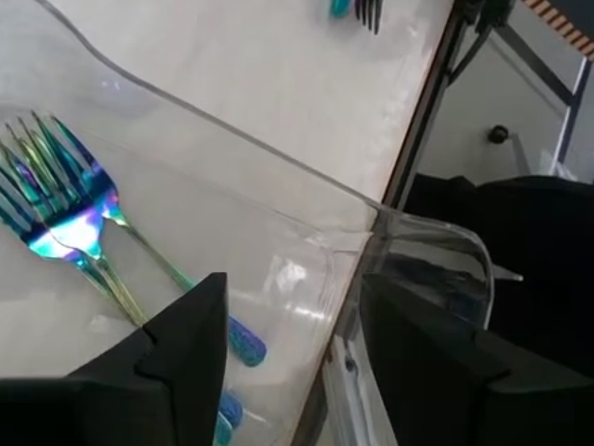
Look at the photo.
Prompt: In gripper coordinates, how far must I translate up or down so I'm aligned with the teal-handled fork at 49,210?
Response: 2.2 cm down.

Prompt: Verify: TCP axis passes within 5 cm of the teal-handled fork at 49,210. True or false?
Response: False.

